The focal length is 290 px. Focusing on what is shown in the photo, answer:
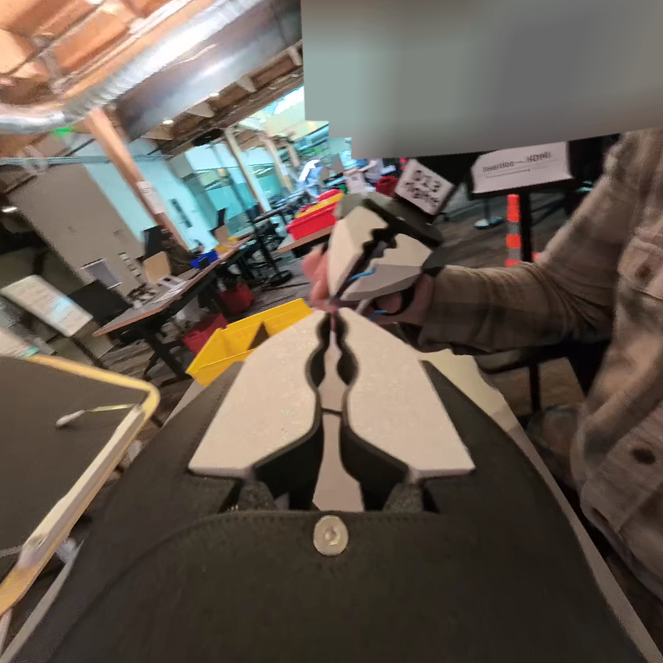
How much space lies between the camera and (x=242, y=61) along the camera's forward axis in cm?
349.5

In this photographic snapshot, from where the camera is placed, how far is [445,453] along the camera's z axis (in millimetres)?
66

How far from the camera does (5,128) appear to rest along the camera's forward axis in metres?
2.982

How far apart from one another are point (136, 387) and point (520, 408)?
136.3 centimetres

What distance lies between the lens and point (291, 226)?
193.9 centimetres

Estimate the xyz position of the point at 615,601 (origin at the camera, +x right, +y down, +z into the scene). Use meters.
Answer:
(0.232, 0.220, 0.230)

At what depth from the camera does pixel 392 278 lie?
0.158 meters

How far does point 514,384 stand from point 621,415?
1225 millimetres

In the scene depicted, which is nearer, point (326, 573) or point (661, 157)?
point (326, 573)

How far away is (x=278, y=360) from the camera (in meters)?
0.095

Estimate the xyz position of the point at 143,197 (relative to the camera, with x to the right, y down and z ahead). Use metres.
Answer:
(-2.635, -1.880, 4.079)

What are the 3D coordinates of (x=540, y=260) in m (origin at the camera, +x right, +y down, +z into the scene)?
(0.270, -0.092, 0.371)

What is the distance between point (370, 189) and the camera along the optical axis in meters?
2.114

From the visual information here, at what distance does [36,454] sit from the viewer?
0.367m

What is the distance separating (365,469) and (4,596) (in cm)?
43.0

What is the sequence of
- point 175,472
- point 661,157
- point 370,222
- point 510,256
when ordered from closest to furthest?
point 175,472, point 370,222, point 661,157, point 510,256

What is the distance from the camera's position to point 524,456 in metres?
0.065

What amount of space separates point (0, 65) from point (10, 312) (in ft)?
10.472

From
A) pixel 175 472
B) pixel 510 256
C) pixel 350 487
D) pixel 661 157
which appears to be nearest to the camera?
pixel 175 472

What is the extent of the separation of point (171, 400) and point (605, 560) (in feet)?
9.165

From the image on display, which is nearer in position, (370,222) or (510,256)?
(370,222)

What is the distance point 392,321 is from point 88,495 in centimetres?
42.5

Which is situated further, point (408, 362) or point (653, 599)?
point (653, 599)
